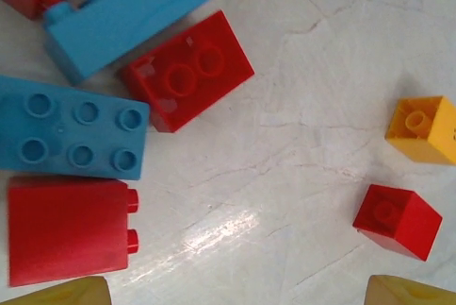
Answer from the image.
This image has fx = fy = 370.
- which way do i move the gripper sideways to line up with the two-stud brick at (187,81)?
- Left.
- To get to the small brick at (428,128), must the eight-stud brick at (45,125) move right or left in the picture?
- Right.
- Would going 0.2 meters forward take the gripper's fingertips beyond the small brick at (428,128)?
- Yes.
